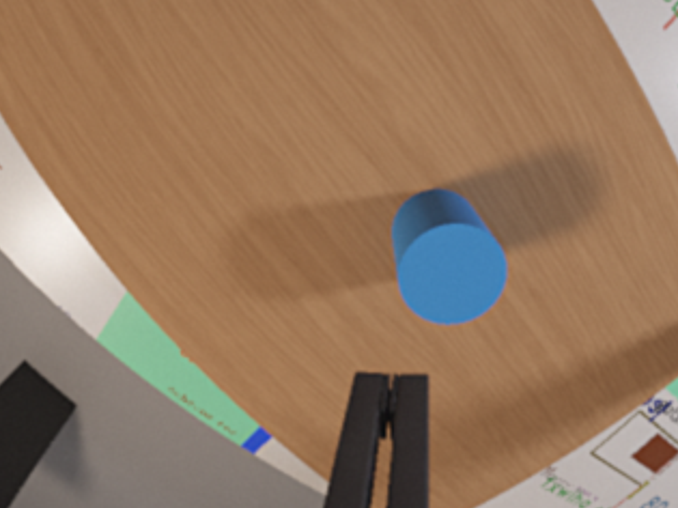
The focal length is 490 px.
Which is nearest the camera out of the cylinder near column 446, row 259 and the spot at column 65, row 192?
The cylinder near column 446, row 259

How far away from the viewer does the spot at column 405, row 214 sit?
Around 11.2 inches

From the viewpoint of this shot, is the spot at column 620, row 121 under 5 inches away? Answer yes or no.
No

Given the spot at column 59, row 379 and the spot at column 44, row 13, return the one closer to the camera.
The spot at column 44, row 13

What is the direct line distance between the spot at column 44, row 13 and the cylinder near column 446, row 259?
Around 12.2 inches

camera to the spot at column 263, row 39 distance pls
Around 10.8 inches

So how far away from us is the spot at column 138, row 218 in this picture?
Around 12.6 inches

